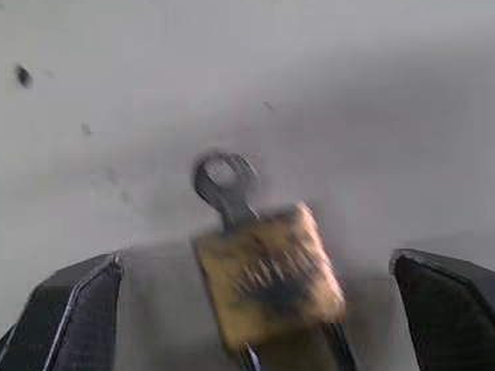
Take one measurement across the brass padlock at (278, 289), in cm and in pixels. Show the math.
Physical size: about 2.2 cm
Endpoints: (214, 309), (332, 273)
Size in the image = sqrt((332 - 214)^2 + (309 - 273)^2) = 123 px
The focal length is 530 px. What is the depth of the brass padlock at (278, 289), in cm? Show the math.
Depth = focal length * physical size / size in the image = 530 * 2.2 / 123 = 9.5 cm
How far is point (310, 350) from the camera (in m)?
0.096
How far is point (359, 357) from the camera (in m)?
0.095
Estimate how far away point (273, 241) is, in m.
0.095
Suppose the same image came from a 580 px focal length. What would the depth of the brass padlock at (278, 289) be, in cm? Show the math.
Depth = focal length * physical size / size in the image = 580 * 2.2 / 123 = 10.4 cm
